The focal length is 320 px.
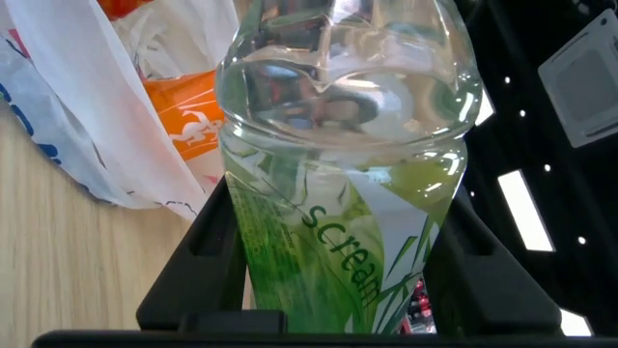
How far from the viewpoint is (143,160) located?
0.640 ft

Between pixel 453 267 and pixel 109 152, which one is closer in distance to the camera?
pixel 453 267

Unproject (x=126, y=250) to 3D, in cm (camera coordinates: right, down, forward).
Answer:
(-12.3, 5.3, 21.3)

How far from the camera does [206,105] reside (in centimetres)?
22.5

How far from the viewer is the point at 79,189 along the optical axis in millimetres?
188

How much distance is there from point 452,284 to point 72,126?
0.192 m

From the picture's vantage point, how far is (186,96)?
0.740 ft

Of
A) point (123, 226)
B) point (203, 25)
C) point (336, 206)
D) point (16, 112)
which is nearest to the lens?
point (336, 206)

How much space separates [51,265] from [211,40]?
298 millimetres

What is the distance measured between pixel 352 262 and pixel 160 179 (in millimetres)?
169

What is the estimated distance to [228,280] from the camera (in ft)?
0.249

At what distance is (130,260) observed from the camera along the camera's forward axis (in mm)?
214

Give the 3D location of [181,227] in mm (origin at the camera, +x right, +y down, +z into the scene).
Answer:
(-118, 51, 294)

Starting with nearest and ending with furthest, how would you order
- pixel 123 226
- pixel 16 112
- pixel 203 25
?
pixel 16 112
pixel 123 226
pixel 203 25

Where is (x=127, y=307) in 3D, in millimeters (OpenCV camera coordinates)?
(-113, 85, 198)

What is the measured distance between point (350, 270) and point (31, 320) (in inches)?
5.99

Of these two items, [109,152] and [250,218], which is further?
[109,152]

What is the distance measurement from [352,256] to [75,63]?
0.171 metres

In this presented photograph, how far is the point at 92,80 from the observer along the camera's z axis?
6.53 inches

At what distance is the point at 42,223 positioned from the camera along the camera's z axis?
0.158 m

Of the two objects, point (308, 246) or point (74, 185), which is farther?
point (74, 185)

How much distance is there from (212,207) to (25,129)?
5.52 inches

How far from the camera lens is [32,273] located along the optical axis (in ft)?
0.480
